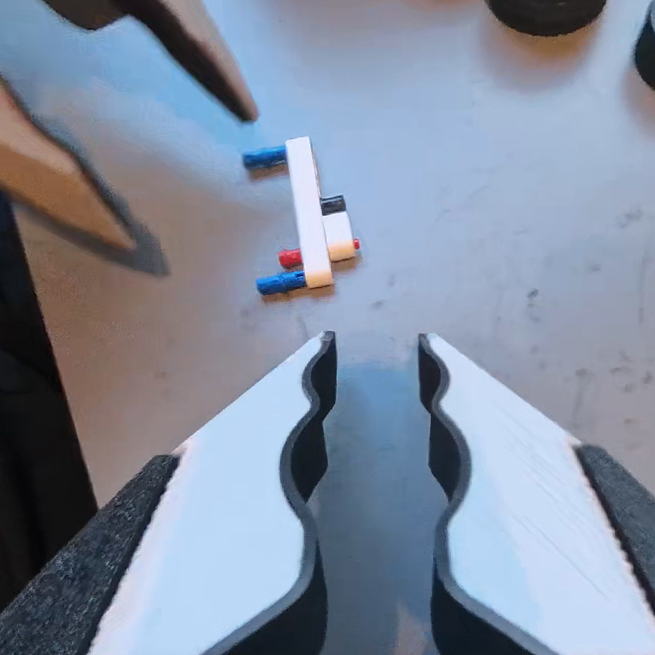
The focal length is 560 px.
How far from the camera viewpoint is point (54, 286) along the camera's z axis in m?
0.198

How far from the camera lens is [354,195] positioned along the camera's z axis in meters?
0.193

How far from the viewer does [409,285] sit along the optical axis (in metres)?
0.176

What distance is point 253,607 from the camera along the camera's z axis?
6.6 cm

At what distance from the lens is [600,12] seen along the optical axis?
206 millimetres

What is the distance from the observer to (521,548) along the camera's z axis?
72mm

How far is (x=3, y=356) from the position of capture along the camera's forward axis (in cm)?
31.7

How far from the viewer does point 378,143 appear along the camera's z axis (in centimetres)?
20.0
